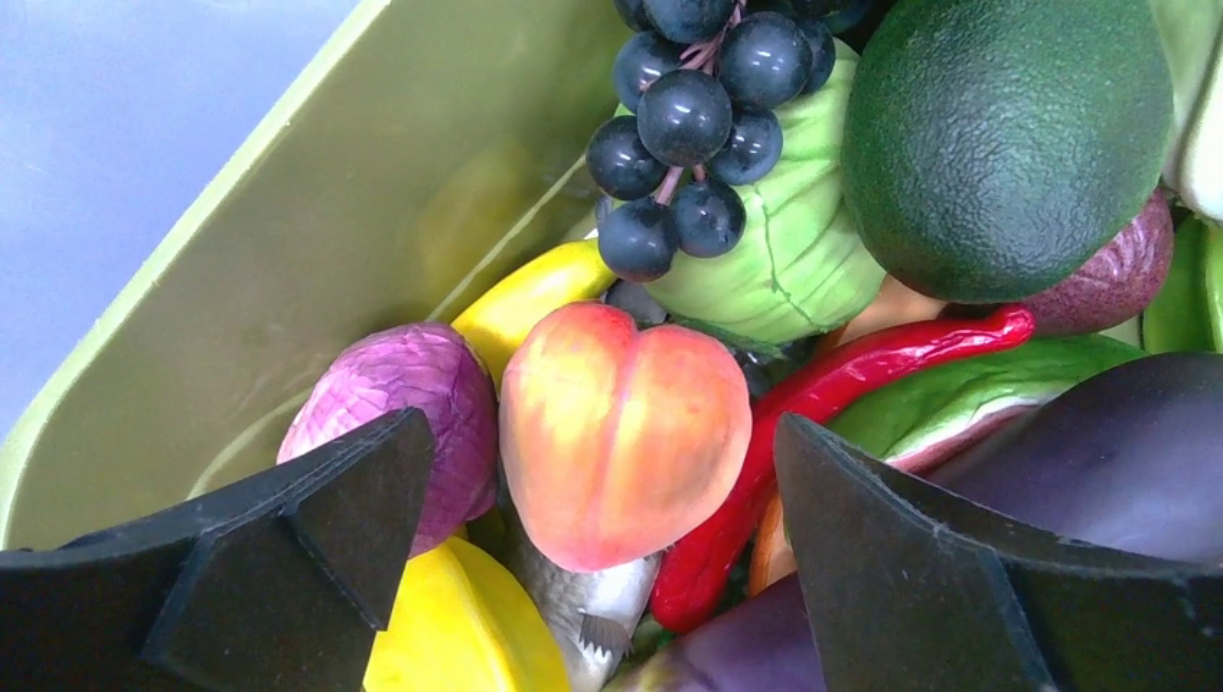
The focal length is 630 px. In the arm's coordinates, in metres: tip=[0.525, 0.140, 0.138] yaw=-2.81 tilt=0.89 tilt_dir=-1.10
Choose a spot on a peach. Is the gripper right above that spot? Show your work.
Peach: at (623, 430)
Going straight down, the gripper lands at: (605, 419)
Error right in the image ~ 0.004 m
Error up in the image ~ -0.003 m
Image right, in the arm's axes = (cos(yaw), sin(yaw)) = (cos(-2.81), sin(-2.81)) = (-0.946, -0.326)
Image up, in the arm's axes = (-sin(yaw), cos(yaw)) = (0.326, -0.946)
Move = error right * image right + error up * image up = 0.004 * (-0.946, -0.326) + (-0.003) * (0.326, -0.946) = (-0.005, 0.002) m
Goal = tip + move = (0.525, 0.140) + (-0.005, 0.002) = (0.520, 0.142) m
Distance to move = sqrt((-0.005)**2 + 0.002**2) = 0.005 m
Lined up (within 0.02 m)? 0.005 < 0.02, so yes
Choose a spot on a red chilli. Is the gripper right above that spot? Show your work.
Red chilli: at (853, 368)
Going straight down, the gripper lands at: (605, 419)
Error right in the image ~ 0.066 m
Error up in the image ~ 0.012 m
Image right, in the arm's axes = (cos(yaw), sin(yaw)) = (cos(-2.81), sin(-2.81)) = (-0.946, -0.326)
Image up, in the arm's axes = (-sin(yaw), cos(yaw)) = (0.326, -0.946)
Move = error right * image right + error up * image up = 0.066 * (-0.946, -0.326) + 0.012 * (0.326, -0.946) = (-0.059, -0.033) m
Goal = tip + move = (0.525, 0.140) + (-0.059, -0.033) = (0.466, 0.107) m
Distance to move = sqrt((-0.059)**2 + (-0.033)**2) = 0.068 m
Lined up (within 0.02 m)? 0.068 >= 0.02, so no
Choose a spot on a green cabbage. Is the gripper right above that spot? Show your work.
Green cabbage: at (795, 245)
Going straight down, the gripper lands at: (605, 419)
Error right in the image ~ 0.046 m
Error up in the image ~ 0.044 m
Image right, in the arm's axes = (cos(yaw), sin(yaw)) = (cos(-2.81), sin(-2.81)) = (-0.946, -0.326)
Image up, in the arm's axes = (-sin(yaw), cos(yaw)) = (0.326, -0.946)
Move = error right * image right + error up * image up = 0.046 * (-0.946, -0.326) + 0.044 * (0.326, -0.946) = (-0.029, -0.057) m
Goal = tip + move = (0.525, 0.140) + (-0.029, -0.057) = (0.496, 0.083) m
Distance to move = sqrt((-0.029)**2 + (-0.057)**2) = 0.064 m
Lined up (within 0.02 m)? 0.064 >= 0.02, so no
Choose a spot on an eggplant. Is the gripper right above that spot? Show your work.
Eggplant: at (1111, 449)
Going straight down, the gripper lands at: (605, 419)
Error right in the image ~ 0.112 m
Error up in the image ~ -0.004 m
Image right, in the arm's axes = (cos(yaw), sin(yaw)) = (cos(-2.81), sin(-2.81)) = (-0.946, -0.326)
Image up, in the arm's axes = (-sin(yaw), cos(yaw)) = (0.326, -0.946)
Move = error right * image right + error up * image up = 0.112 * (-0.946, -0.326) + (-0.004) * (0.326, -0.946) = (-0.107, -0.033) m
Goal = tip + move = (0.525, 0.140) + (-0.107, -0.033) = (0.418, 0.107) m
Distance to move = sqrt((-0.107)**2 + (-0.033)**2) = 0.112 m
Lined up (within 0.02 m)? 0.112 >= 0.02, so no
